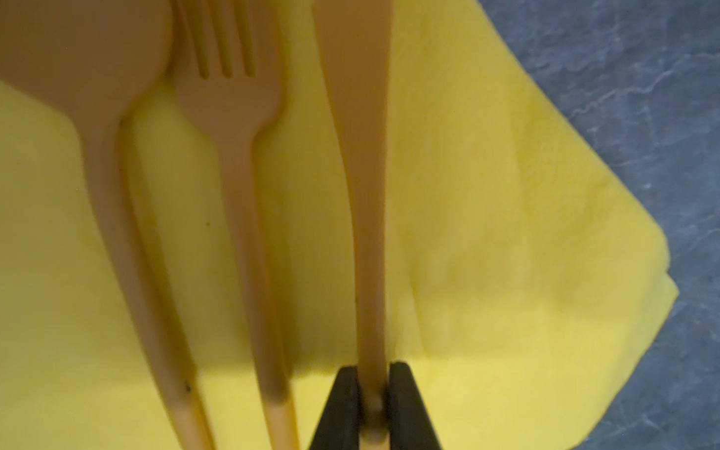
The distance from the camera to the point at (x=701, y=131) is 9.4 cm.
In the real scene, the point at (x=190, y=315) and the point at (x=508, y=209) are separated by 9.2 cm, point to point.
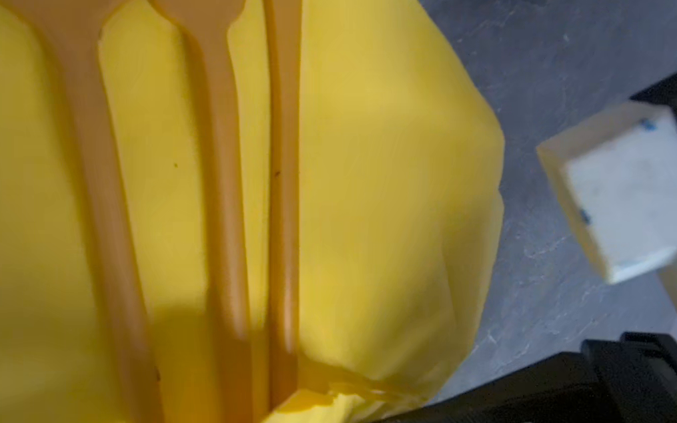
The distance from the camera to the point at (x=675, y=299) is 11.4 cm.
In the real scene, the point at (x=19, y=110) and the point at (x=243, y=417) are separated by 9.0 cm, point to point.
